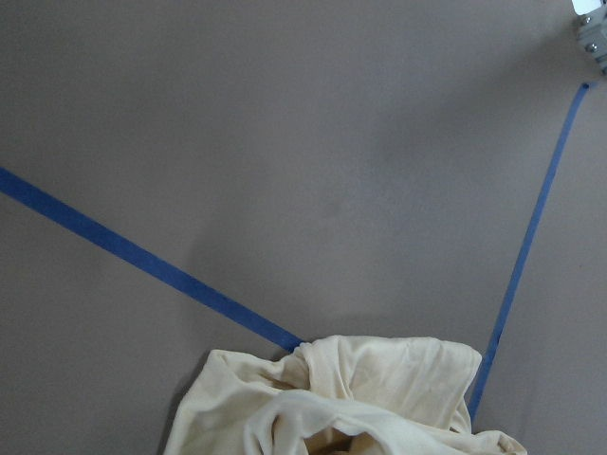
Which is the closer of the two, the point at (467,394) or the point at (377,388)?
point at (377,388)
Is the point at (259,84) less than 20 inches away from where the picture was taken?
yes
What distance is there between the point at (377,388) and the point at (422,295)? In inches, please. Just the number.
3.0
